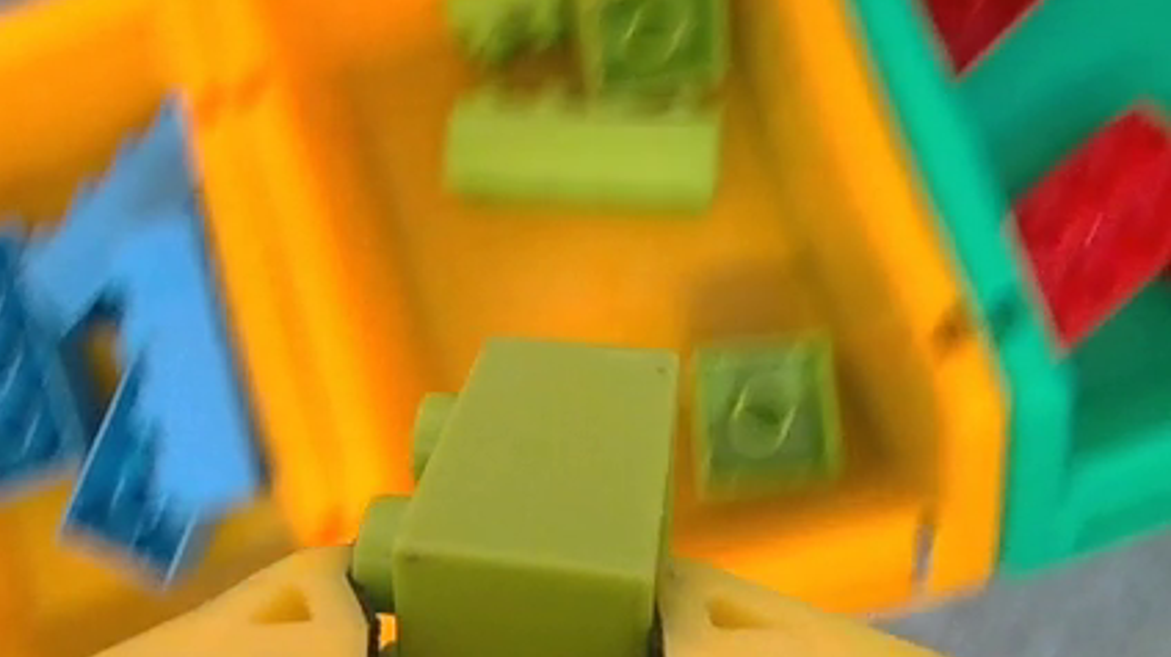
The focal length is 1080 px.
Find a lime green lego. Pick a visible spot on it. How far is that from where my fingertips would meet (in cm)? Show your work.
Where the fingertips would meet: pixel (529, 612), depth ≈ 9.3 cm
Lime green lego: pixel (769, 396), depth ≈ 25.0 cm
Forward = object depth − fingertip depth = 25.0 − 9.3 = 15.7 cm
Right of the fingertips ≈ 5.6 cm
Down from the fingertips ≈ 0.9 cm
Total distance = √(forward² + right² + down²) = √(15.7² + 5.6² + 0.9²) = 16.7 cm
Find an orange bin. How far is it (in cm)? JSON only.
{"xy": [368, 282], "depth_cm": 23.4}
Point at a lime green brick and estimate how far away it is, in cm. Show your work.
Position in the image: (534, 525)
Edge pixels: (399, 599), (652, 621)
Span in the image = √((652 − 399)² + (621 − 599)²) = 254 px
Physical span ≈ 1.8 cm
Distance from the camera = focal length × physical span / span in the image = 1080 × 1.8 / 254 = 7.7 cm
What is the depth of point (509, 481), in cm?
8.0
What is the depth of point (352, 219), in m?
0.24
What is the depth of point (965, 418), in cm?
19.6
